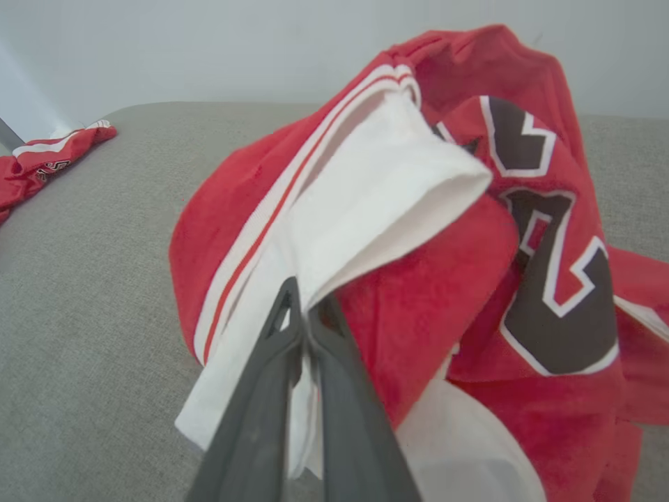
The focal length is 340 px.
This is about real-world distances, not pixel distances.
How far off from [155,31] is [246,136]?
1.359ft

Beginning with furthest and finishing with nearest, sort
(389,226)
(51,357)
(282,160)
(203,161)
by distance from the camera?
1. (203,161)
2. (51,357)
3. (282,160)
4. (389,226)

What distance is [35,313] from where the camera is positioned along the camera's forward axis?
0.790 ft

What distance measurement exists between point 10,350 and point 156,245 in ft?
0.429

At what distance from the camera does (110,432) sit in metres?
0.169

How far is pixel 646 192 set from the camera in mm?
190

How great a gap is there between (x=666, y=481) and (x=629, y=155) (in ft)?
0.600

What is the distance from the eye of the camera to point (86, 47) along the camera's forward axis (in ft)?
2.154

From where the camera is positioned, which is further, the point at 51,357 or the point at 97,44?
the point at 97,44

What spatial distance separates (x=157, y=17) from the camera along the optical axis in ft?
1.793

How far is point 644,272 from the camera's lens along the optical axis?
0.154 meters

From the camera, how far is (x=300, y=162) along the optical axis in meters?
0.133

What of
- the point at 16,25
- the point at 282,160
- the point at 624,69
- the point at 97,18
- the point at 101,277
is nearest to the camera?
the point at 282,160

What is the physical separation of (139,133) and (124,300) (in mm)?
262

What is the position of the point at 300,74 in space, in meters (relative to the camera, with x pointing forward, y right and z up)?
(0.525, -0.051, 0.262)

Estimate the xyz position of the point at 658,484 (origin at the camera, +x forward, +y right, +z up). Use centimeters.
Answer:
(11.0, 11.2, -8.0)

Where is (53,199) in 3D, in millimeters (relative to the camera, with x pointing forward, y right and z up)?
(350, -301, 56)

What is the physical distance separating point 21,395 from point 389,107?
10.90 inches

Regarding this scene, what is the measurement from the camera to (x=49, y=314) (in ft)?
0.773

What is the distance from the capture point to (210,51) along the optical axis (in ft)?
1.825

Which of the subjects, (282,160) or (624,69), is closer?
(282,160)

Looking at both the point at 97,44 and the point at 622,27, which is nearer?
the point at 622,27

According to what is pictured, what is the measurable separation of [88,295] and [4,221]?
9.12 inches
